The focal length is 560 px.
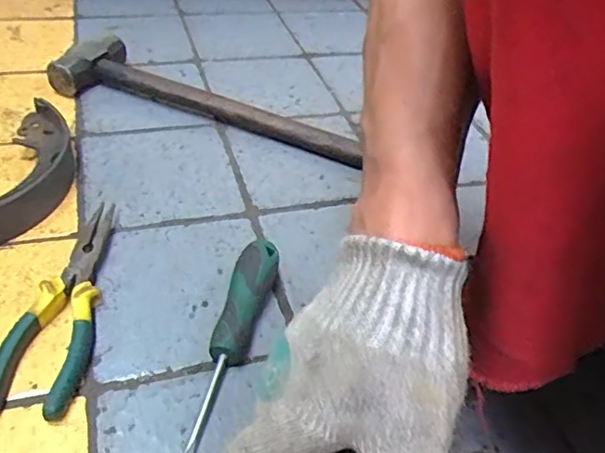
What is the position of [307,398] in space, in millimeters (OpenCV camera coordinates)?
(2, 72, 234)

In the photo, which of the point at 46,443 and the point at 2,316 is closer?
the point at 46,443

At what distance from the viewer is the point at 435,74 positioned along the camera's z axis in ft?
0.921

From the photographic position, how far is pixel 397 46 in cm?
29.5

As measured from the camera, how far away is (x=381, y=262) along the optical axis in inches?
9.81

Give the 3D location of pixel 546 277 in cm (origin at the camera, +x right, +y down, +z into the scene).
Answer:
(10.8, 2.2, 25.3)

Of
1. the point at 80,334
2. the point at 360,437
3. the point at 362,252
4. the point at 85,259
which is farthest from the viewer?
the point at 85,259

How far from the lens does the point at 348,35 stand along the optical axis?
2.724 ft

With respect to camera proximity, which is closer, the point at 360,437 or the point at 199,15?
the point at 360,437

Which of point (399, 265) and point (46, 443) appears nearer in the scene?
point (399, 265)

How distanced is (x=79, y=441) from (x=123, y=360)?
2.47 inches

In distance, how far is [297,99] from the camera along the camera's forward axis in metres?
0.683

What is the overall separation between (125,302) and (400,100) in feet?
0.875

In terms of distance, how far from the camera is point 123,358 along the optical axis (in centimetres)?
39.3

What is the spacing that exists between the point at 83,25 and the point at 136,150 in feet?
0.988

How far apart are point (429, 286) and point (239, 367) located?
0.647 feet

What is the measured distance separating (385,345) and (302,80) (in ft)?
1.795

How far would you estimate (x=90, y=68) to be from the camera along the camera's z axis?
0.622 m

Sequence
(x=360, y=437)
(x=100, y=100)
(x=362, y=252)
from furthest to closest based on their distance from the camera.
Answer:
(x=100, y=100), (x=362, y=252), (x=360, y=437)

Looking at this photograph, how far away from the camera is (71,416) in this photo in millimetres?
357

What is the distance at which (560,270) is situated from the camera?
0.254 m

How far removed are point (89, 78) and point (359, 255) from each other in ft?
1.610

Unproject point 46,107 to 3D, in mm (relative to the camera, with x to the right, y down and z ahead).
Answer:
(-255, -119, 544)
